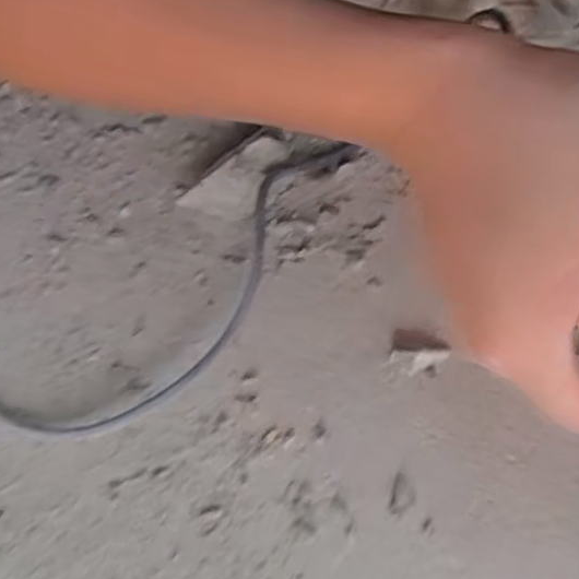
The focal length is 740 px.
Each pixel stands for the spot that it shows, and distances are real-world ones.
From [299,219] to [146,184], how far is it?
101 mm

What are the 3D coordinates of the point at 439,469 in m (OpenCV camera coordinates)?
(0.084, 0.102, 0.430)

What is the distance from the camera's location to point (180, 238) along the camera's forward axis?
470mm

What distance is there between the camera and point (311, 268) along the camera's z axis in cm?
47.2

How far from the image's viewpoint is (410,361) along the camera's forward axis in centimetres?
44.5

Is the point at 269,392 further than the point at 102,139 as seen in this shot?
No

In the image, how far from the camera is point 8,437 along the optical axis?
1.337ft

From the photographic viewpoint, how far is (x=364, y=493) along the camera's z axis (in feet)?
1.39

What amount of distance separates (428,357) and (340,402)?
6.0cm

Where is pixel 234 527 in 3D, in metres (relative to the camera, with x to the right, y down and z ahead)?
(-0.031, 0.132, 0.406)

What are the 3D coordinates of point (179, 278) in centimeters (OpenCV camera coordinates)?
(-6.8, -0.7, 45.8)

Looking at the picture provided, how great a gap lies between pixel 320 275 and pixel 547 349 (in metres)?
0.25

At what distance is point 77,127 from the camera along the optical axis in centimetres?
48.9

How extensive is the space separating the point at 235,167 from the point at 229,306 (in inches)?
3.34

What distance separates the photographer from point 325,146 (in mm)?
506

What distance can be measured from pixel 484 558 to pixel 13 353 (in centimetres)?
29.2

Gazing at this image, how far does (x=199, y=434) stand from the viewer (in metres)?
0.42

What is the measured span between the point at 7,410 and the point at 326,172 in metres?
0.25

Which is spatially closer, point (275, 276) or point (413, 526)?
point (413, 526)

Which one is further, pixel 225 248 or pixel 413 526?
pixel 225 248

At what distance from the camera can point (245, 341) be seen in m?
0.45
